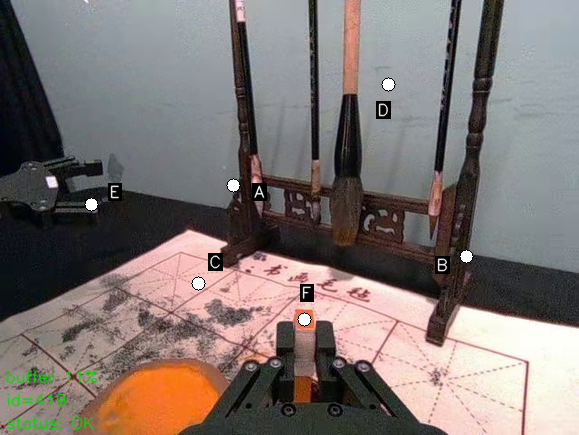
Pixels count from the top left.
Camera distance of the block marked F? Approx. 15.4 centimeters
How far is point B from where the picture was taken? Approx. 31.5 centimeters
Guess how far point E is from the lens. Approx. 34.7 centimeters
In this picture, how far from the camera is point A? Approx. 62.7 centimeters
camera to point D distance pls Approx. 43.1 centimeters
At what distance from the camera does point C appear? Approx. 41.2 centimeters
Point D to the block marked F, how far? Approx. 36.3 centimeters
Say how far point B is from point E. Approx. 35.6 centimeters
